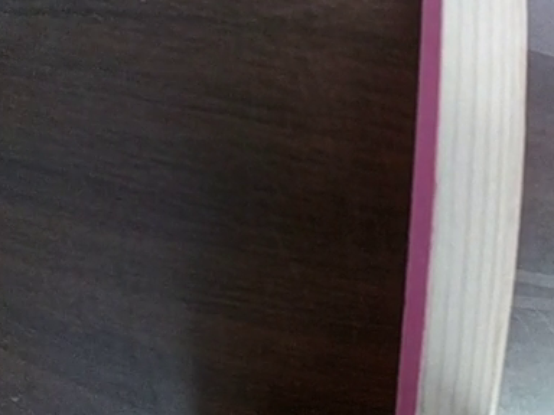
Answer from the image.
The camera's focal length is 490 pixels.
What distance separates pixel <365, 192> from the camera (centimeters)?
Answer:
9.5 centimeters
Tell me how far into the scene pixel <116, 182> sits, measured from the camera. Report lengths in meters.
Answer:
0.100 meters
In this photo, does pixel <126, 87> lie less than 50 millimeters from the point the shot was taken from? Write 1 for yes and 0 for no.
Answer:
0
